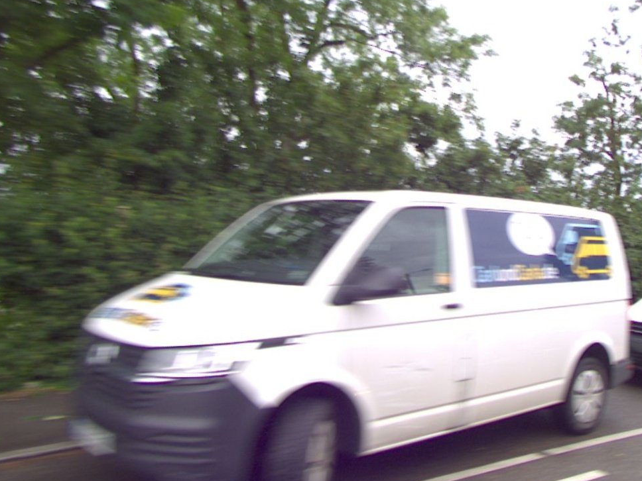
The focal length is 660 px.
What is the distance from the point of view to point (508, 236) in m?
4.92

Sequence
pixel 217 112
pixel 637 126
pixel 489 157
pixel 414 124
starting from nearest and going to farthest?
pixel 217 112 < pixel 414 124 < pixel 489 157 < pixel 637 126

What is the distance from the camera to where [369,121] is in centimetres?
1122

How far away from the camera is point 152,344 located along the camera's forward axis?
3.68 metres

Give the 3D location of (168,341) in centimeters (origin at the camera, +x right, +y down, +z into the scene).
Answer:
(-80, 52, 359)

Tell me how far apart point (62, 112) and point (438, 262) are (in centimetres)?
495

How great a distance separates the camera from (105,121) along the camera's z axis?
8.28 metres

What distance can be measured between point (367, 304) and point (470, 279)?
0.98 m

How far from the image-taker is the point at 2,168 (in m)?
6.87

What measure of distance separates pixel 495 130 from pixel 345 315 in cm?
929

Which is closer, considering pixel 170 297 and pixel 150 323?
pixel 150 323

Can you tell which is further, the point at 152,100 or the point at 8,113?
the point at 152,100

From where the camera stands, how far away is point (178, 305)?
3810 millimetres

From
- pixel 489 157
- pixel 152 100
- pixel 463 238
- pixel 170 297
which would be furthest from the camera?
pixel 489 157

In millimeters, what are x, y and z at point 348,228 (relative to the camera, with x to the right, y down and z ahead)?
(183, -71, 4120)

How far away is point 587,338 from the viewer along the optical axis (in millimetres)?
5369

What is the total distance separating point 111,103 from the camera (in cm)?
861

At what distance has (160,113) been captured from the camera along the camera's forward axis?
8.03 metres

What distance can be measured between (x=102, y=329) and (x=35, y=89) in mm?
4961

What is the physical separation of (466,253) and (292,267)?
1.35 m

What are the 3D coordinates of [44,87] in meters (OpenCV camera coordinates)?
(-3.07, -1.65, 7.87)

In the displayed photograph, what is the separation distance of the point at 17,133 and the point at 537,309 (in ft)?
23.4
